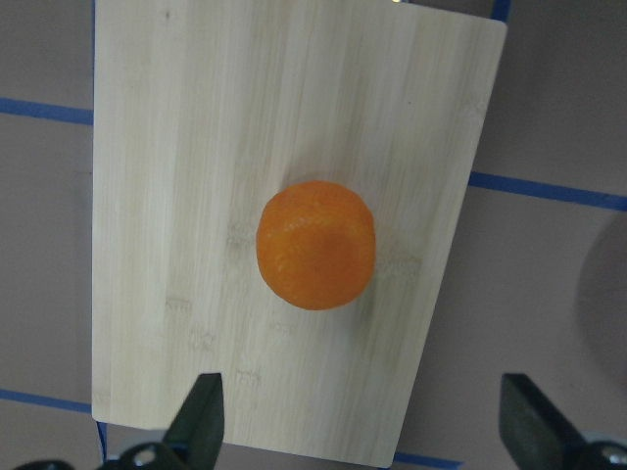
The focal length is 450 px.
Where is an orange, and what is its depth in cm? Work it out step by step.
Location: (316, 244)
Opposite edges: (257, 244), (374, 244)
Apparent size = 374 − 257 = 117 px
Physical size ≈ 6.4 cm
Depth = focal length × physical size ÷ apparent size = 450 × 6.4 ÷ 117 = 24.6 cm
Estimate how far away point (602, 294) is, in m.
0.322
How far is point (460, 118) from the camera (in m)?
0.281
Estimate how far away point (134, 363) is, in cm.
34.8
